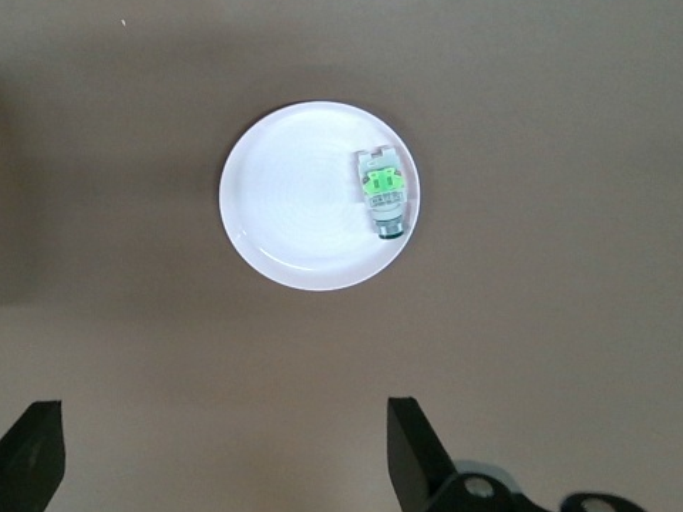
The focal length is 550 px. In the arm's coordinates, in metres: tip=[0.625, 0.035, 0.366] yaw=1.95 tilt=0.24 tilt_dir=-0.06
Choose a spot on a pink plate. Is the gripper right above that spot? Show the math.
Pink plate: pixel (289, 215)
Where the gripper would land: (286, 145)
Offset right in the image: about 0.004 m
Offset up in the image: about -0.069 m
Image right, in the arm's axes = (cos(yaw), sin(yaw)) = (cos(1.95), sin(1.95)) = (-0.370, 0.929)
Image up, in the arm's axes = (-sin(yaw), cos(yaw)) = (-0.929, -0.370)
Move = offset right * image right + offset up * image up = 0.004 * (-0.370, 0.929) + (-0.069) * (-0.929, -0.370) = (0.063, 0.029) m
New position = tip + move = (0.625, 0.035) + (0.063, 0.029) = (0.688, 0.064) m
Distance to move = sqrt(0.063^2 + 0.029^2) = 0.069 m
Lined up (within 0.02 m)? 0.069 >= 0.02, so no
